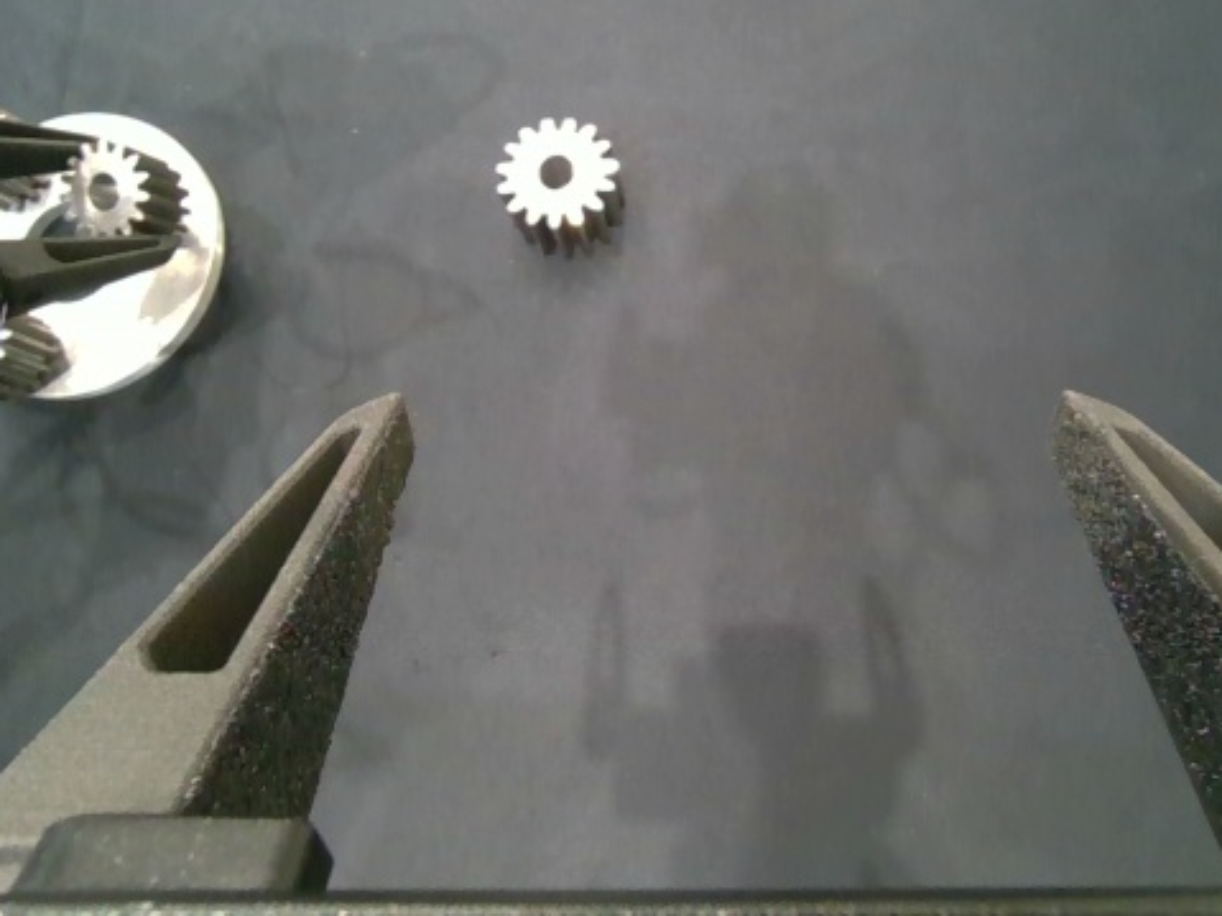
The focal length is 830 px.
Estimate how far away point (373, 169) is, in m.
0.384
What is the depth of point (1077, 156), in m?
0.357
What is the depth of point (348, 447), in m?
0.111
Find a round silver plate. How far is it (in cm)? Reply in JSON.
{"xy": [123, 327], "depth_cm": 37.3}
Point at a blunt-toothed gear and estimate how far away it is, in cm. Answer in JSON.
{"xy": [559, 172], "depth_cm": 35.1}
